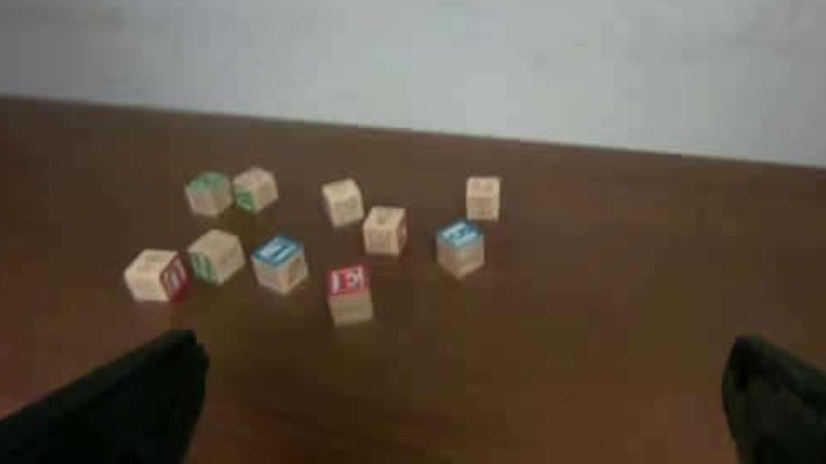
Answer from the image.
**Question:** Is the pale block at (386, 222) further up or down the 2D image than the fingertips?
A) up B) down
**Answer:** A)

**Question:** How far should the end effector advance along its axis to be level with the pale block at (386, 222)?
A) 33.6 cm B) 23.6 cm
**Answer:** A)

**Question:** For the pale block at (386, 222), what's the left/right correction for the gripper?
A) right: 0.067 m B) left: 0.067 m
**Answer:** B)

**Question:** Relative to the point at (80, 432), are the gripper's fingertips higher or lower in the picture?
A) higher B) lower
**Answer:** A)

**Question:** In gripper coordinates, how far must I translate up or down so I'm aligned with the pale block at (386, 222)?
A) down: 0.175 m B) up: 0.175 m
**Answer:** A)

